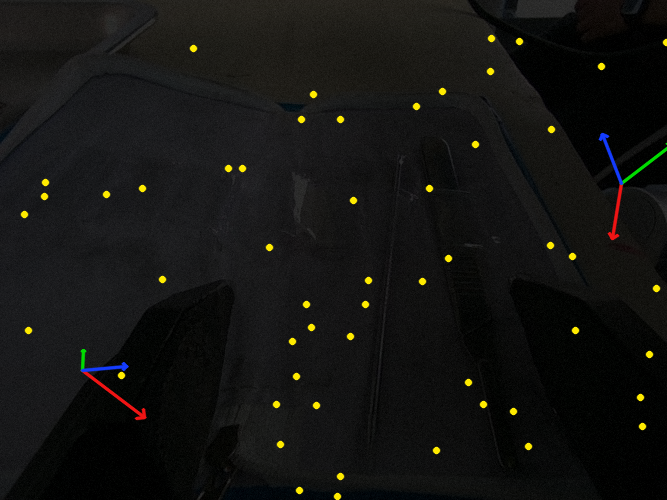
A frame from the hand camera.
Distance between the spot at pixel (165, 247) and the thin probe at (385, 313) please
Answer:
Roughly 62 millimeters in a straight line.
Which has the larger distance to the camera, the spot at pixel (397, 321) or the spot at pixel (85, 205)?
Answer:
The farther one is the spot at pixel (85, 205).
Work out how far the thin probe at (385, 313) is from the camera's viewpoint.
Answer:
It's 102 millimeters away.
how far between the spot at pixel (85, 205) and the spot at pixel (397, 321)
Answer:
Roughly 96 millimeters in a straight line.
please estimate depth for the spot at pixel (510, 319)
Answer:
Roughly 100 millimeters.
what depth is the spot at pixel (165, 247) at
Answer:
Depth: 113 millimeters.
